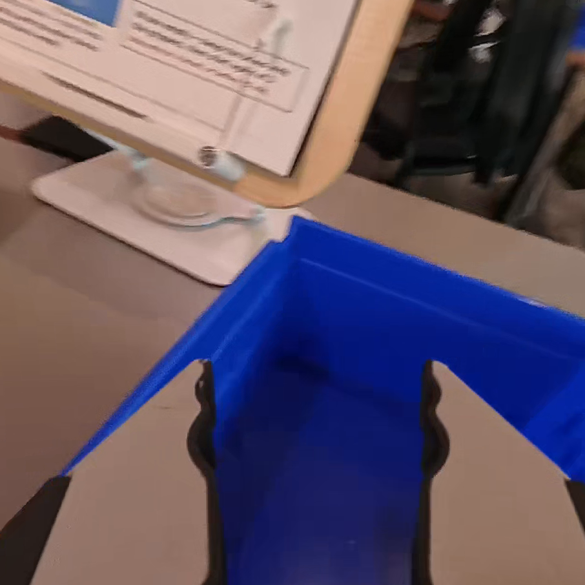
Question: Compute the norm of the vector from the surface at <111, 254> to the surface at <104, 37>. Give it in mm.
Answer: 151 millimetres

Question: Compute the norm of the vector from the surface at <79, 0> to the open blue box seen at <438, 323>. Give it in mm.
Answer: 311 millimetres

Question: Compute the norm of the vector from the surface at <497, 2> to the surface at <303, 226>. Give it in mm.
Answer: 1393 millimetres

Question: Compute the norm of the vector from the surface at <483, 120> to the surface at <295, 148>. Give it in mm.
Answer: 1378 millimetres

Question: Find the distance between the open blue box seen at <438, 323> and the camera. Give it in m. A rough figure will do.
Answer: 0.34 metres

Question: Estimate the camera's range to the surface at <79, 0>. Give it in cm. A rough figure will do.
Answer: 40 centimetres

